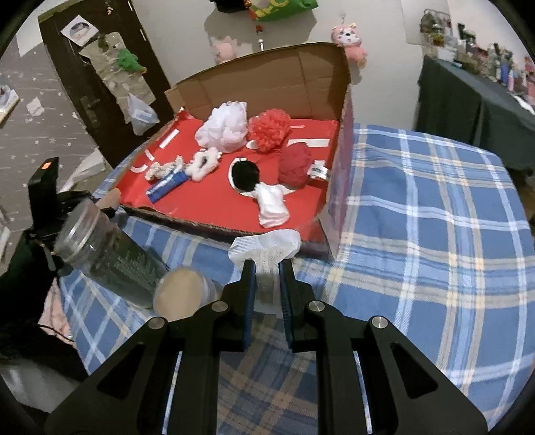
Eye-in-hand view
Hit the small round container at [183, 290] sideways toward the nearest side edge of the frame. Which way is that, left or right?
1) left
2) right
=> 1) left
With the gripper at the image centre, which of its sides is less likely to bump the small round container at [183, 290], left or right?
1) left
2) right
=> 2) right
